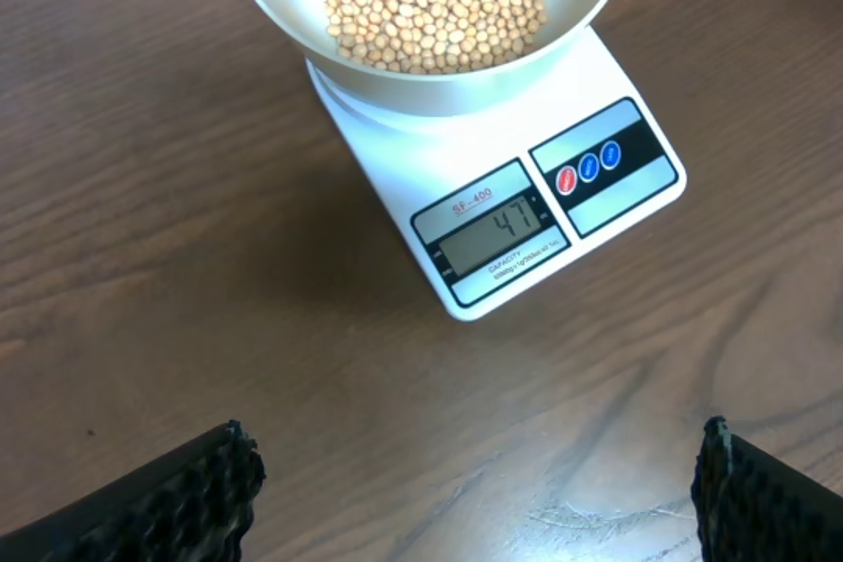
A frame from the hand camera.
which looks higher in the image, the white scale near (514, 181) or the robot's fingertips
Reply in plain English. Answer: The white scale near (514, 181) is higher in the image.
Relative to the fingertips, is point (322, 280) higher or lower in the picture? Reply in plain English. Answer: Point (322, 280) is higher in the picture.
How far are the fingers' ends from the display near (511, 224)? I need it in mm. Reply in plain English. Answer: From the end effector fingertips to the display near (511, 224) it is 186 mm.
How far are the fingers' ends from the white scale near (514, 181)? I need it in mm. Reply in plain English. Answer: From the end effector fingertips to the white scale it is 197 mm.
